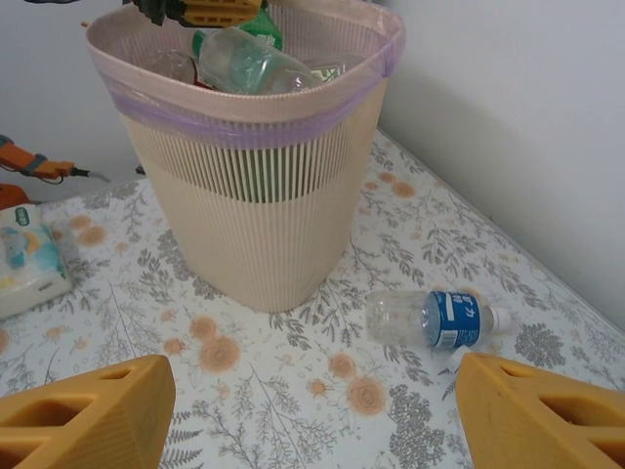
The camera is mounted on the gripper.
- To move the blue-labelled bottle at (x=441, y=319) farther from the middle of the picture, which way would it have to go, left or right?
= right
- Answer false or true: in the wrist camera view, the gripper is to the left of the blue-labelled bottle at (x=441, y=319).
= true
